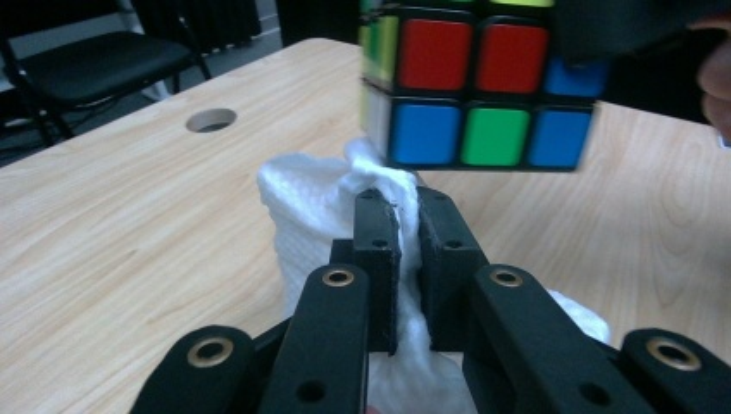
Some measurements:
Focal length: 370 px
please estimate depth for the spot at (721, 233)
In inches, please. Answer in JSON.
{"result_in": 9.4}
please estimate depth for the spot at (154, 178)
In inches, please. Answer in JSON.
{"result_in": 11.9}
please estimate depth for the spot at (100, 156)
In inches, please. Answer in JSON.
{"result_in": 13.0}
